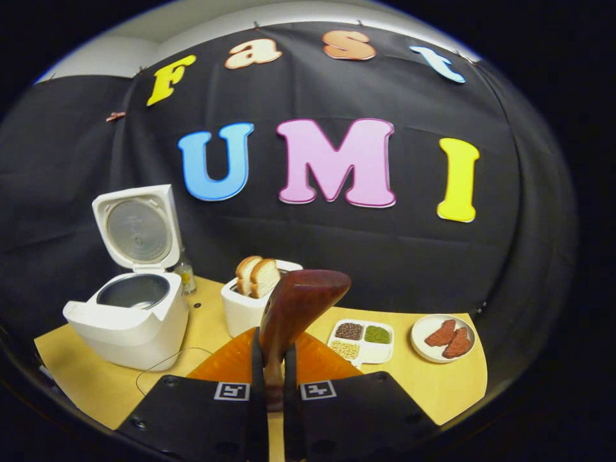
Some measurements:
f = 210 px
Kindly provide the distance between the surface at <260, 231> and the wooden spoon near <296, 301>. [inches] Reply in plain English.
Straight-line distance, the surface at <260, 231> to the wooden spoon near <296, 301>: 25.1in.
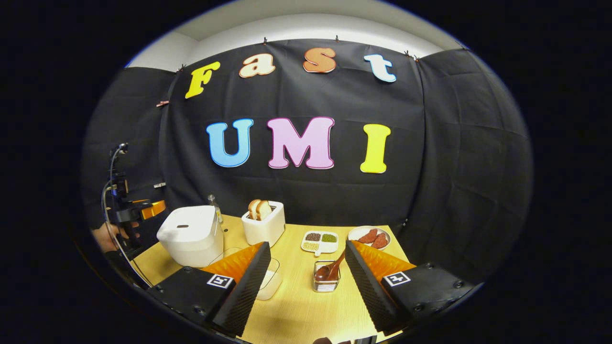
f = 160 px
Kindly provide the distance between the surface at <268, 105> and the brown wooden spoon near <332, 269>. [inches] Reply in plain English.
Straight-line distance, the surface at <268, 105> to the brown wooden spoon near <332, 269>: 35.3in.
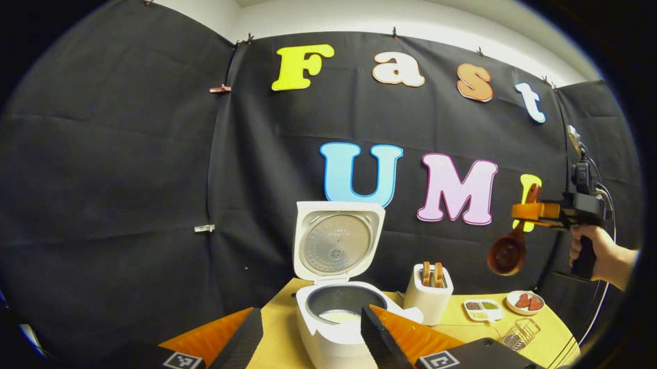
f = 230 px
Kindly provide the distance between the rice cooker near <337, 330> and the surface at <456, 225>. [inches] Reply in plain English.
Straight-line distance, the rice cooker near <337, 330> to the surface at <456, 225>: 27.0in.
